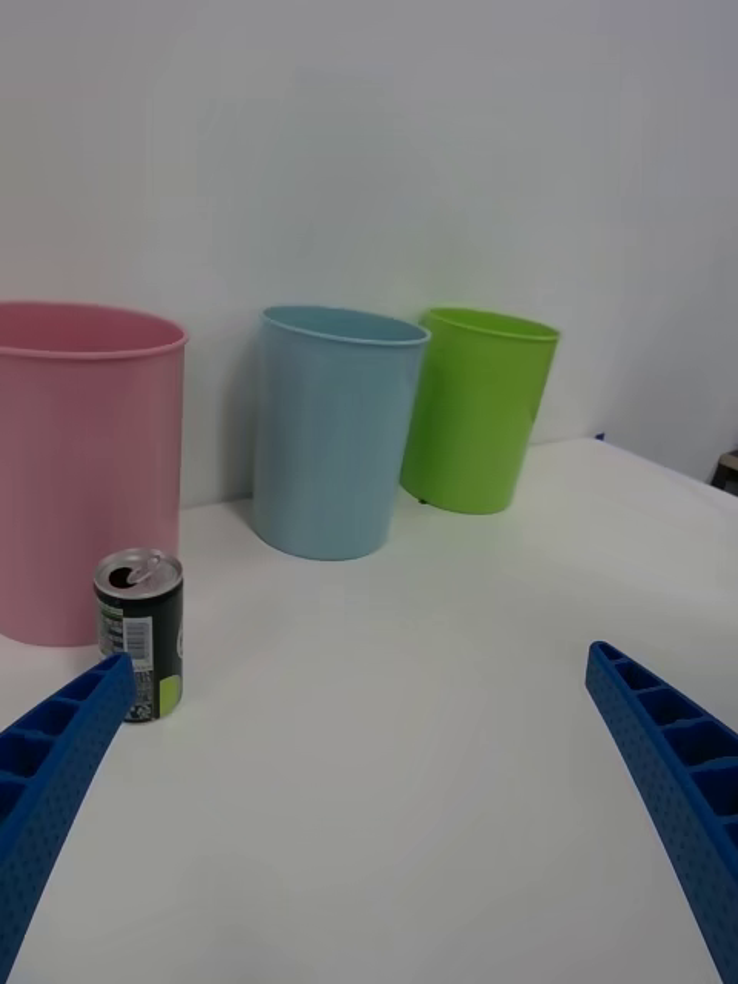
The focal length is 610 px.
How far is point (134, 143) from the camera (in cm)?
49.2
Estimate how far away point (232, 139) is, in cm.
53.4
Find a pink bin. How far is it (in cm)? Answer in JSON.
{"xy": [79, 469], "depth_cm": 38.9}
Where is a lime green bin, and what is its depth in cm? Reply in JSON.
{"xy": [475, 408], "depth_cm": 69.4}
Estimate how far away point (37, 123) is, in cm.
44.9
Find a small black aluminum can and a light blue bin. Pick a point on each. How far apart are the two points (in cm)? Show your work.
Small black aluminum can: at (142, 634), depth ≈ 36.0 cm
Light blue bin: at (329, 432), depth ≈ 54.5 cm
Gap in the image plane ≈ 17.2 cm
Depth gap = 54.5 - 36.0 = 18.5 cm
Straight-line distance = sqrt(gap in the image plane^2 + depth gap^2) = sqrt(17.2^2 + 18.5^2) = 25.3 cm
